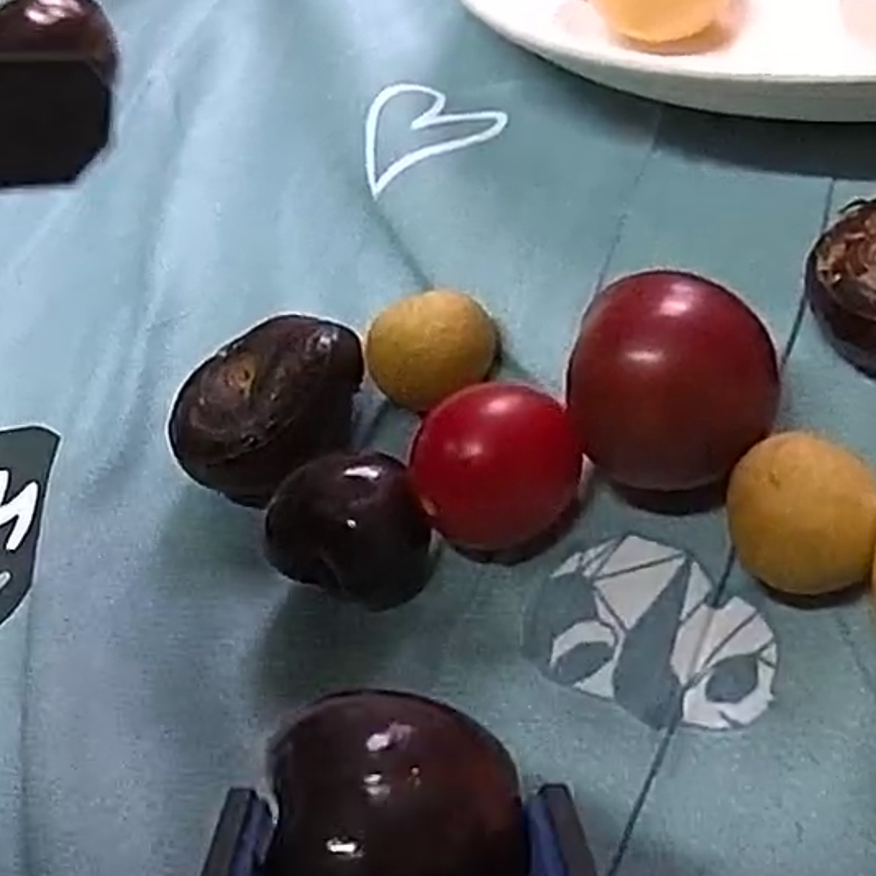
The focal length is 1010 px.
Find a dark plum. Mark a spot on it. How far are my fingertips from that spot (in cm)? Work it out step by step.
Where the fingertips would meet: pixel (413, 841), depth ≈ 12.9 cm
Dark plum: pixel (394, 830), depth ≈ 10.7 cm
Ahead = object depth - fingertip depth = 10.7 - 12.9 = -2.2 cm
Right of the fingertips ≈ -0.2 cm
Down from the fingertips ≈ -0.7 cm
Distance = √(ahead² + right² + down²) = √((-2.2)² + (-0.2)² + (-0.7)²) = 2.3 cm
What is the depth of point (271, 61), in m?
0.333
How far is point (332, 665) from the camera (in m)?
0.199
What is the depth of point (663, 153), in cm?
22.3
